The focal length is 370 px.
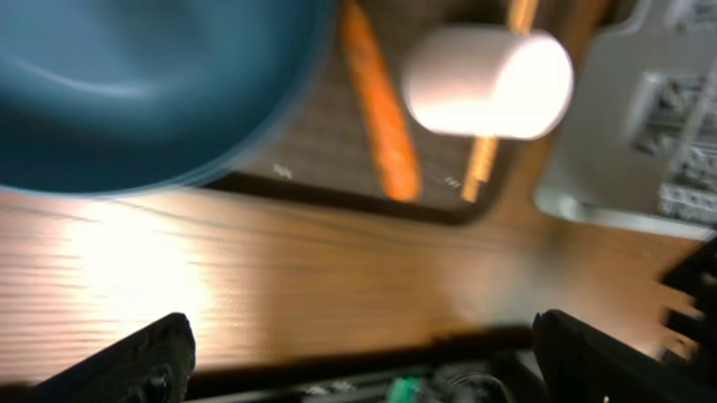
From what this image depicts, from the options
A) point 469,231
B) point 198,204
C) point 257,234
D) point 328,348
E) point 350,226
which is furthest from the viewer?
point 469,231

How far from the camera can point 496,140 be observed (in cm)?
31.6

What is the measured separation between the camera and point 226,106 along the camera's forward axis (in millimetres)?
193

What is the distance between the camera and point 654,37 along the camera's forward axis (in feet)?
0.97

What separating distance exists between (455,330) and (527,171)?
0.587ft

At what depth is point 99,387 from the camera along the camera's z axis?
6.5 cm

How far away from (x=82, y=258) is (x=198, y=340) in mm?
93

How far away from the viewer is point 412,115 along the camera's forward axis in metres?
0.27

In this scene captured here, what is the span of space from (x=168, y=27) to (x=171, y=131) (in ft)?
0.17

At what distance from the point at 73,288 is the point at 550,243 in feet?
1.41

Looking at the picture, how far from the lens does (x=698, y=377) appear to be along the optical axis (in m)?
0.24

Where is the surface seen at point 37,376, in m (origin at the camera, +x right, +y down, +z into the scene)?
(-0.194, 0.104, 0.215)

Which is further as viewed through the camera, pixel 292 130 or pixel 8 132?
pixel 292 130

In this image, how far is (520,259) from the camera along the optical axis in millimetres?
393

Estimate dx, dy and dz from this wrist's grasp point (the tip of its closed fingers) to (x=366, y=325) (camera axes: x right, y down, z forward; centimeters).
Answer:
(0.5, 7.5, 22.7)

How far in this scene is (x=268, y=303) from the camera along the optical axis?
0.27 meters

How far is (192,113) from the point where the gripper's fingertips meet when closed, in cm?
15.5

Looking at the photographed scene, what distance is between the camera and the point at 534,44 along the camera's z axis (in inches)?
7.76

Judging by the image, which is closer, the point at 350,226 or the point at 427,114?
the point at 427,114

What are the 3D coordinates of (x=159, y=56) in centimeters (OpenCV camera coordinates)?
(-10.4, -7.6, 18.6)

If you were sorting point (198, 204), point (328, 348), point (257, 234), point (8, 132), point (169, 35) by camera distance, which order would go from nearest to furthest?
1. point (8, 132)
2. point (169, 35)
3. point (198, 204)
4. point (257, 234)
5. point (328, 348)

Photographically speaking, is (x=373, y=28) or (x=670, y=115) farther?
(x=670, y=115)

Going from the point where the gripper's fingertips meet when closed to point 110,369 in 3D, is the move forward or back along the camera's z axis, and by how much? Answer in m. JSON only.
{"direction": "back", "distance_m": 0.028}

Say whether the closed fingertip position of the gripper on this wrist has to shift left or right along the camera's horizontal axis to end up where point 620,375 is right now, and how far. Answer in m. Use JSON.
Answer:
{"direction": "right", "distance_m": 0.046}

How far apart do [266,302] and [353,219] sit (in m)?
0.09

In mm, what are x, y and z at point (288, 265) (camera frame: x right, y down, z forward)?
(-54, 46, 267)

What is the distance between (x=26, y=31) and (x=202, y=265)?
0.15 meters
